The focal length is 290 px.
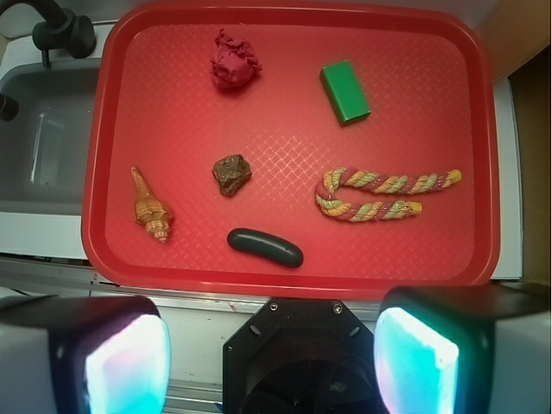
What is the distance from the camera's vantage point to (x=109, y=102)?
298mm

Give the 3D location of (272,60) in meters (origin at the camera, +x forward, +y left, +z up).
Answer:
(0.302, -0.012, 0.162)

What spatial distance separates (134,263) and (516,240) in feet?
1.32

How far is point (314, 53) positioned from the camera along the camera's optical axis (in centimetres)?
30.1

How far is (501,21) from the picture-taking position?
257 mm

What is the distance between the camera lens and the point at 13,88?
0.32 meters

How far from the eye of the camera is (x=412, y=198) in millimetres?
283

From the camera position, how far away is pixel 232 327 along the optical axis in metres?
0.28

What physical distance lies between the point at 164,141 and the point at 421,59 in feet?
0.96

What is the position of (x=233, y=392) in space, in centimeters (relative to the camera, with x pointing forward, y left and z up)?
(25.9, 2.7, -17.0)

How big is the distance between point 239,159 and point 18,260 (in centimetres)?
27.7

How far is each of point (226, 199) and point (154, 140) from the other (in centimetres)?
10.1

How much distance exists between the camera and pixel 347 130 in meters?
0.29

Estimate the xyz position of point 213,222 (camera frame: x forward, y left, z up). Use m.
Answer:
(0.289, 0.049, -0.011)

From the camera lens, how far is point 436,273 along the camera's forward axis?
277 mm

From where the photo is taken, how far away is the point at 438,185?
0.904 feet

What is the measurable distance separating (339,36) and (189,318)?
1.115ft

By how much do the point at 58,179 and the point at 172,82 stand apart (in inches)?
6.76
